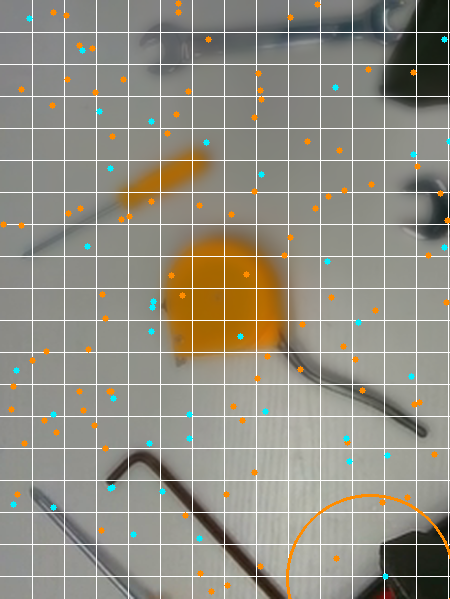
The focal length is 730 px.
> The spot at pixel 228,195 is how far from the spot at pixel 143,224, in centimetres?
About 4.9 centimeters.
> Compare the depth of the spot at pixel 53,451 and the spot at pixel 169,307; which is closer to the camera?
It's the spot at pixel 169,307.
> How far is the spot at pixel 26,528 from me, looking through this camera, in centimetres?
It's about 43.0 centimeters away.
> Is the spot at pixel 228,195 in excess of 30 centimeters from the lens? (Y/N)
Y
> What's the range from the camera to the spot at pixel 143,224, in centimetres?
Somewhere near 38.5 centimeters.
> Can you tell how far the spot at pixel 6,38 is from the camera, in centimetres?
That's 40.4 centimeters.
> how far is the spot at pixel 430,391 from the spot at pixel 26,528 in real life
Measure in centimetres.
Somewhere around 24.9 centimeters.
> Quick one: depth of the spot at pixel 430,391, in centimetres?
Roughly 34.0 centimeters.
